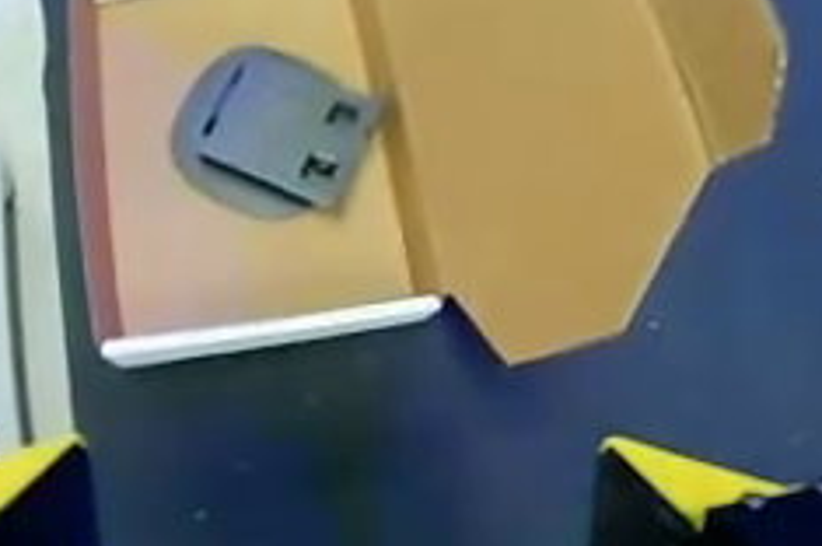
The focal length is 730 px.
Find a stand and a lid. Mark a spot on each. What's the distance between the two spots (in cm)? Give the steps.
Stand: at (278, 124), depth ≈ 34.0 cm
Lid: at (564, 22), depth ≈ 23.0 cm
Gap across the image ≈ 10.5 cm
Depth gap = 34.0 − 23.0 = 11.0 cm
Straight-line distance = √(gap across the image² + depth gap²) = √(10.5² + 11.0²) = 15.2 cm
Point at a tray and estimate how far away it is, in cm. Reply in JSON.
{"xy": [232, 334], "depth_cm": 28.7}
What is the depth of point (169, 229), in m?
0.34
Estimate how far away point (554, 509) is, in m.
0.30
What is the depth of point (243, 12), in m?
0.38
